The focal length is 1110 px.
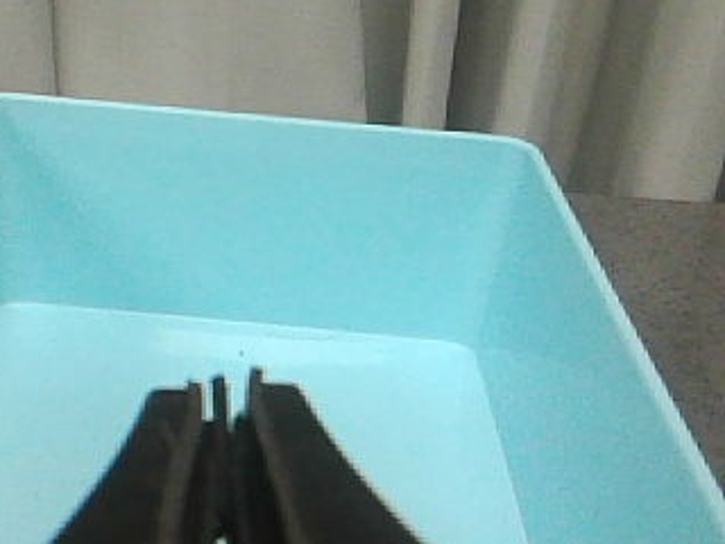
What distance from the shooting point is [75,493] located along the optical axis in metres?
0.401

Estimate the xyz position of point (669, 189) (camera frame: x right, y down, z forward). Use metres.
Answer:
(0.189, -0.052, 0.722)

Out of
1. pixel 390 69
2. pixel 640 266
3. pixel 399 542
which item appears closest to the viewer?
pixel 399 542

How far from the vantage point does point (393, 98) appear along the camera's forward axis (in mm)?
690

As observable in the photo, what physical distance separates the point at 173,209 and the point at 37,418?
4.38 inches

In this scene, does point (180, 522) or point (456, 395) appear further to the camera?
point (456, 395)

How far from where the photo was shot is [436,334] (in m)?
0.525

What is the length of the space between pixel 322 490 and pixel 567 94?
0.643m

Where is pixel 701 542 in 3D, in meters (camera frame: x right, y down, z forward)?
(0.079, 0.064, 0.283)

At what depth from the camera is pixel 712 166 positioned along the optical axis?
0.721m

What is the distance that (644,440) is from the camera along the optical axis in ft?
1.062

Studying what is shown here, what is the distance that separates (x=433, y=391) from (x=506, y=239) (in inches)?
2.85

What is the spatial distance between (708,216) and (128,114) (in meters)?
0.387

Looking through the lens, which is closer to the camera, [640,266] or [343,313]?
[343,313]

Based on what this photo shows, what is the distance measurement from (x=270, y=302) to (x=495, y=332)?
0.101 metres

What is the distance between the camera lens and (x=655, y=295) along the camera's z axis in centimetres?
60.3

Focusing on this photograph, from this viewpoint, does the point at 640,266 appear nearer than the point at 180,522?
No

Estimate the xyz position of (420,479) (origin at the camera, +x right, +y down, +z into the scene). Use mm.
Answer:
(21, 79, 438)

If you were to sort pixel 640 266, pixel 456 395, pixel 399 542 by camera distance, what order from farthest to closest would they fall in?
pixel 640 266 > pixel 456 395 > pixel 399 542

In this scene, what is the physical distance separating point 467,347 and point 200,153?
154 millimetres

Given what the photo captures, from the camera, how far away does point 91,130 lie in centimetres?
47.0

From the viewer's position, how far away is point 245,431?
0.381ft

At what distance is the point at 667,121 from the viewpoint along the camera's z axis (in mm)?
706
